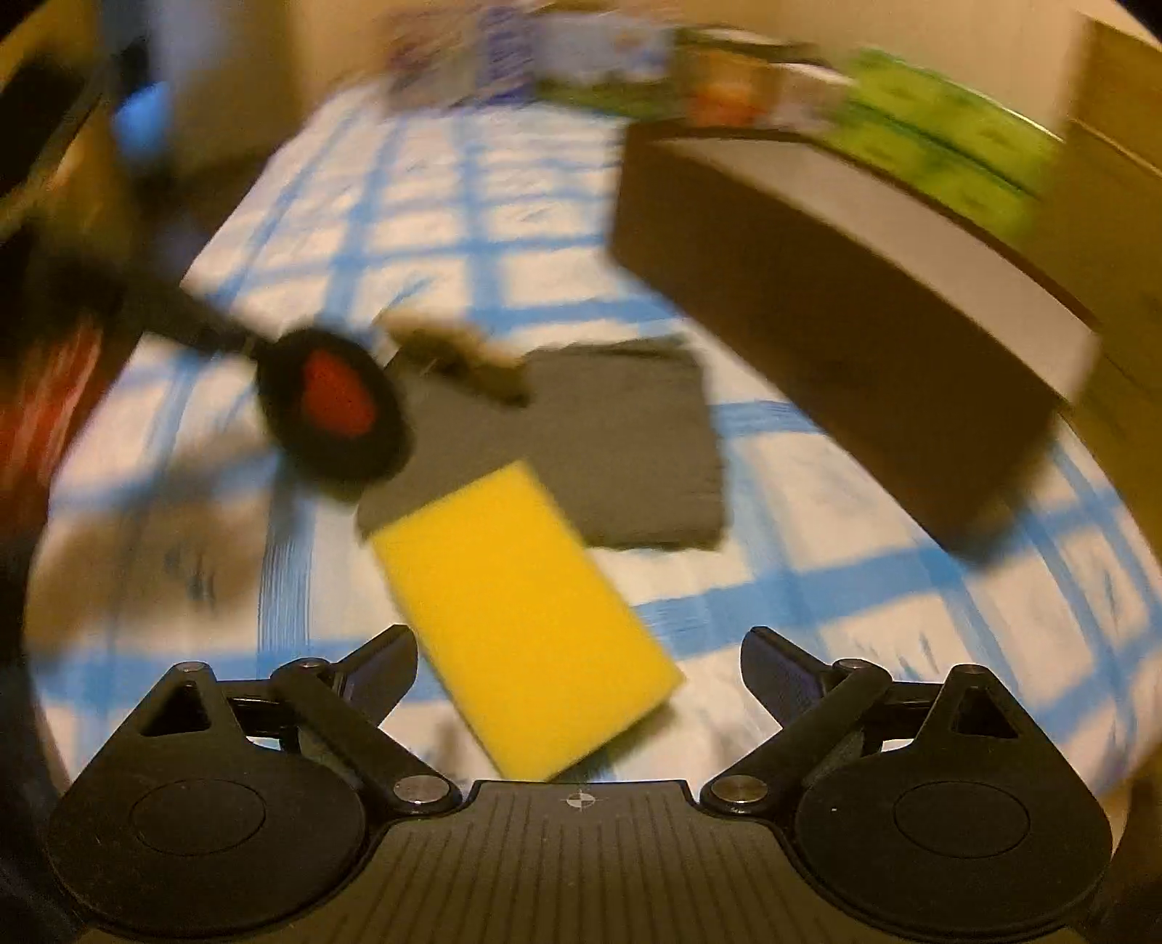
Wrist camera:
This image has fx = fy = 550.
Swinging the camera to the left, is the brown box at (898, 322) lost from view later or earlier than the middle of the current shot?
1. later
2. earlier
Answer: 2
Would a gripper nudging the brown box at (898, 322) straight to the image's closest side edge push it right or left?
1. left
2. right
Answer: 2
